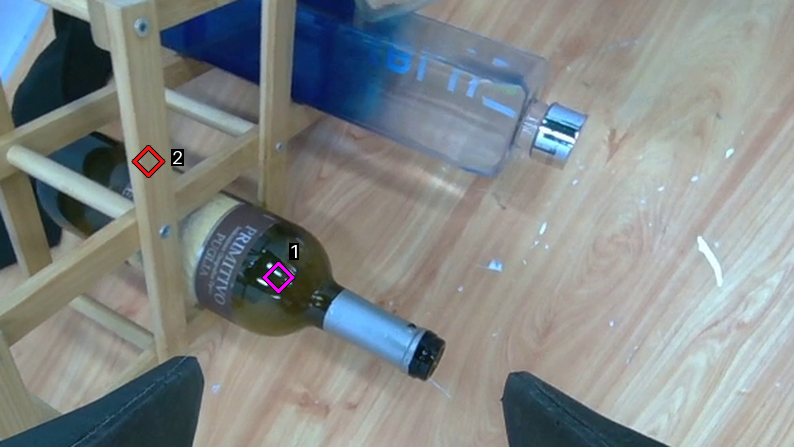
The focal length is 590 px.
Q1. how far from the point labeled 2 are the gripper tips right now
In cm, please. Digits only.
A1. 18

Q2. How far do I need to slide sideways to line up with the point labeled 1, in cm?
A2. 5 left

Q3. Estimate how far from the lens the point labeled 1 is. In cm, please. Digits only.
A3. 34

